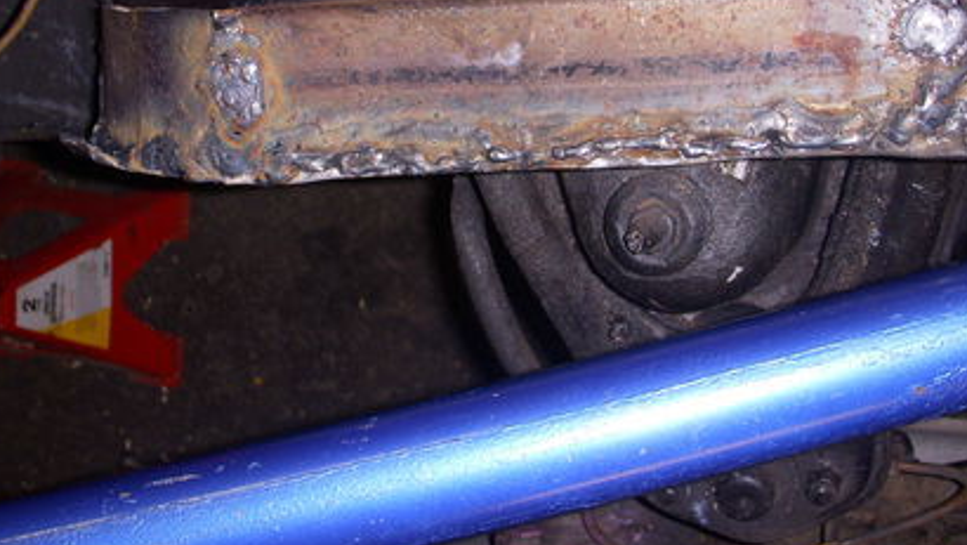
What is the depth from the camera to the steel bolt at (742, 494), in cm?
81.0
